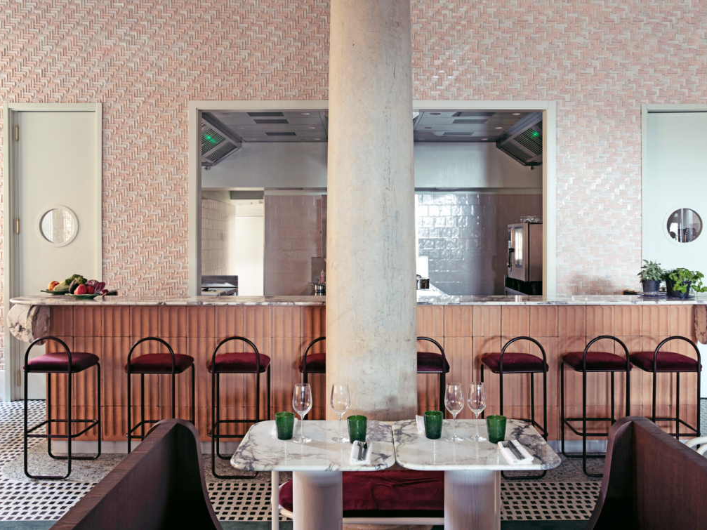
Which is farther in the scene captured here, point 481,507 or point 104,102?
point 104,102

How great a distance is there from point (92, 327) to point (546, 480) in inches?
129

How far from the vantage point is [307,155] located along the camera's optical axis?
26.0ft

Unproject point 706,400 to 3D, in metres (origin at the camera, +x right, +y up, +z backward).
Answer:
(3.30, -1.27, -5.03)

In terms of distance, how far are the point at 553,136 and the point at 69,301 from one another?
4.19 m

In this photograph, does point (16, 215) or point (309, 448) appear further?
point (16, 215)

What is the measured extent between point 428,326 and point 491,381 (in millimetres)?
625

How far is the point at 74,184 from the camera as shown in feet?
17.1

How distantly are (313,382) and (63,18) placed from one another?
4.01 meters

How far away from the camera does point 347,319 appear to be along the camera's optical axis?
2986 millimetres

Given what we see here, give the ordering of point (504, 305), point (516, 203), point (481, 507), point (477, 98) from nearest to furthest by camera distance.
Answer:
point (481, 507) → point (504, 305) → point (477, 98) → point (516, 203)

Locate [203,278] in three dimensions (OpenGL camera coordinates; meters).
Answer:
(-2.30, -0.21, -8.49)

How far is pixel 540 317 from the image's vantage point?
3.95m

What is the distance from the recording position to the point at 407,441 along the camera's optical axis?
7.01 feet

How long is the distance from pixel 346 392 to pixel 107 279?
3664 millimetres

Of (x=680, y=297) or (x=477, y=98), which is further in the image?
(x=477, y=98)

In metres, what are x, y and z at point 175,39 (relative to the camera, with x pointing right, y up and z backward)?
(-1.61, 2.04, -4.99)

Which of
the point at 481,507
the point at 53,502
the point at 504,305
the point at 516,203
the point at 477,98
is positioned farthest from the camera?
the point at 516,203

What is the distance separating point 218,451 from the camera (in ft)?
12.4

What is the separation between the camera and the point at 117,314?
158 inches

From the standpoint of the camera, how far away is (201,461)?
186 cm

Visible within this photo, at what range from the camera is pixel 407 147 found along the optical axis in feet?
9.74

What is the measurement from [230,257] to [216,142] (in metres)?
2.63
